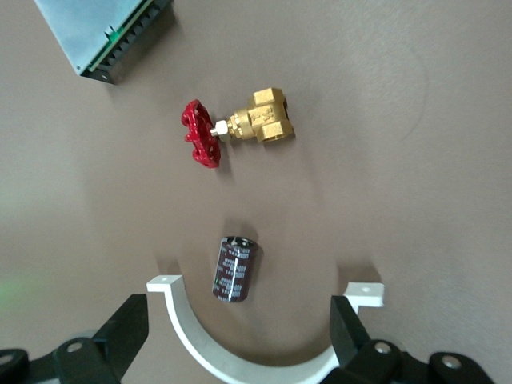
<question>Work out how far left or right the grey box at x=105, y=33 is from the claw. I need it in inches.</question>
<answer>It's 4.4 inches left.</answer>
<question>How close are the fingertips to the red handwheel at x=205, y=141, distance-wise in inches?</question>
<answer>The red handwheel at x=205, y=141 is 4.7 inches away.</answer>
<question>fingertips to the grey box at x=105, y=33, forward component along the approach axis only in inches?</question>
<answer>I'd say 3.7 inches.</answer>
